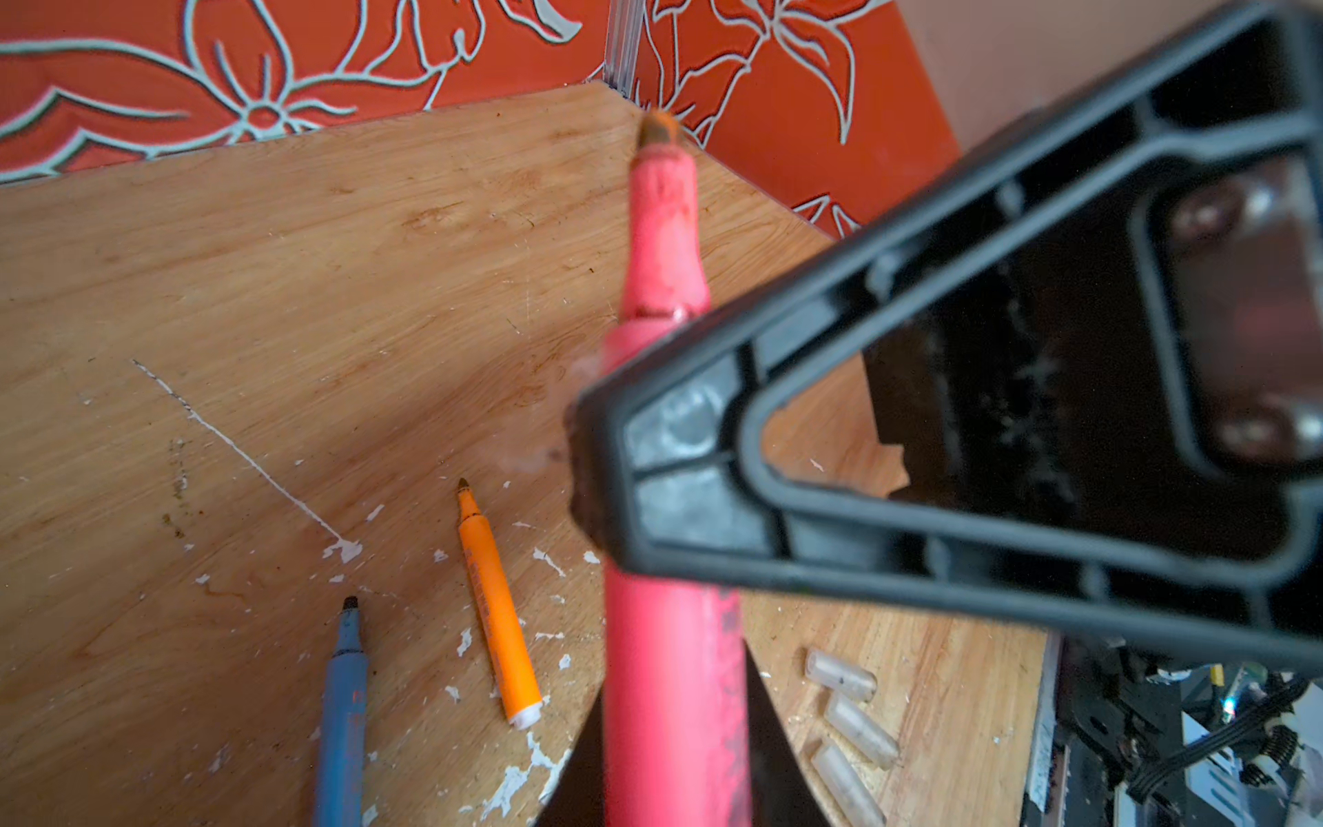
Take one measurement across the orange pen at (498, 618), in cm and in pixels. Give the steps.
Physical size ≈ 12.3 cm
Edges: (459, 481), (529, 725)
Size in the image = √((529 − 459)² + (725 − 481)²) = 254 px
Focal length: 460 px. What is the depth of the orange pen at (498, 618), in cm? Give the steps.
Depth = focal length × physical size / size in the image = 460 × 12.3 / 254 = 22.3 cm
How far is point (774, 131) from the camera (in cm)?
62.5
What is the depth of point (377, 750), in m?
0.199
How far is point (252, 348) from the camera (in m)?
0.292
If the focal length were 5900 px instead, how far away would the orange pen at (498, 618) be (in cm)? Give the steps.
Depth = focal length × physical size / size in the image = 5900 × 12.3 / 254 = 285.7 cm
